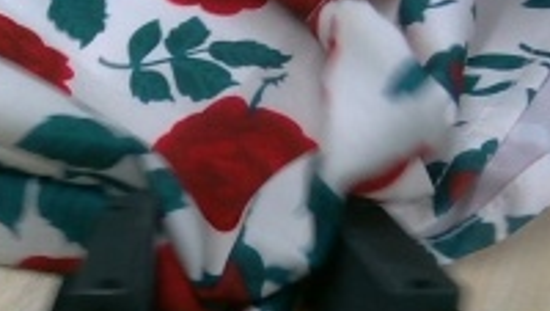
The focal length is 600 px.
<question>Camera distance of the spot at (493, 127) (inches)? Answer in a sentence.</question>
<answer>The camera is separated from the spot at (493, 127) by 5.7 inches.</answer>
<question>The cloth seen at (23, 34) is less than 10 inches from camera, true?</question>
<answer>yep</answer>
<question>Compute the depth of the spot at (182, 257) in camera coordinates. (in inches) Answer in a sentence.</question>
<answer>The distance from the camera to the spot at (182, 257) is 3.6 inches.</answer>
